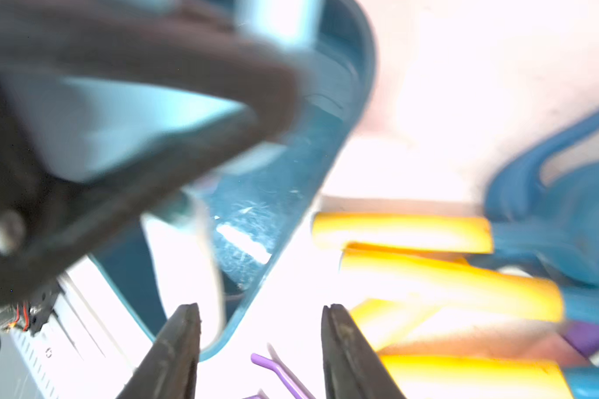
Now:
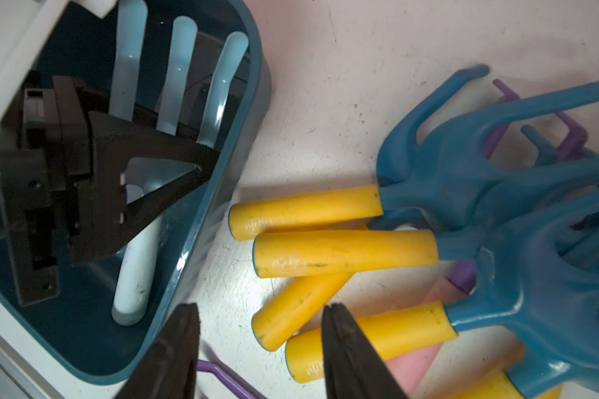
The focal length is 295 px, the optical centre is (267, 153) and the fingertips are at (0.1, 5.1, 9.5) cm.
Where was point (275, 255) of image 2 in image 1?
[356, 272]
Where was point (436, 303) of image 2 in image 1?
[549, 362]
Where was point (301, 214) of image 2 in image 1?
[391, 235]
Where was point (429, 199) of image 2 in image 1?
[553, 246]
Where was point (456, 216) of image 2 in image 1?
[589, 271]
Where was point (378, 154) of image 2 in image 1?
[487, 184]
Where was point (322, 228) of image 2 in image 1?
[413, 253]
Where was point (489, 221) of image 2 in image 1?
out of view
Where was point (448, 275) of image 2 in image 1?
[565, 334]
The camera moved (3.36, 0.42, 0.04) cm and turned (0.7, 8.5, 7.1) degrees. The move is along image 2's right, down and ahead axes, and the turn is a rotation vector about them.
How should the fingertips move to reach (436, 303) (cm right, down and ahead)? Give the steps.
Same point in image 1: (549, 362)
Lens distortion: small
Without the rotation = (549, 362) rotated by (-0.7, -8.5, -7.1) degrees = (497, 312)
Disparity in x = 497 - 436 = 61 px
Pixels from centre = 497 - 267 = 230 px
Depth = (focal length * move right - pixels from centre * move ahead) / disparity = (295 * 3.36 - 230 * 0.04) / 61 = (991.2 - 9.2) / 61 = 982 / 61 = 16.1 cm
Right of the camera ~ 9.3 cm
Down from the camera ~ 7.6 cm
Offset = (right, down, depth) - fingertips = (9.3, 7.6, 16.1) - (0.1, 5.1, 9.5) = (9.2, 2.5, 6.6) cm
Would closing now pinch that exact spot? no
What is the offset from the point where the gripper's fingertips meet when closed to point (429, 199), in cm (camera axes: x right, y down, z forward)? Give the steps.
Same point in image 1: (553, 246)
Lens distortion: small
Without the rotation = (553, 246) rotated by (-0.7, -8.5, -7.1) degrees = (487, 209)
Disparity in x = 487 - 429 = 58 px
Pixels from centre = 487 - 267 = 220 px
Depth = (focal length * move right - pixels from centre * move ahead) / disparity = (295 * 3.36 - 220 * 0.04) / 58 = (991.2 - 8.8) / 58 = 982.4 / 58 = 16.9 cm
Right of the camera = (x - centre x) * depth / focal length = (429 - 267) * 16.9 / 295 = 9.3 cm
Down from the camera = (y - centre y) * depth / focal length = (199 - 153) * 16.9 / 295 = 2.6 cm
Offset = (right, down, depth) - fingertips = (9.3, 2.6, 16.9) - (0.1, 5.1, 9.5) = (9.2, -2.5, 7.4) cm
Would closing now pinch that exact spot? no
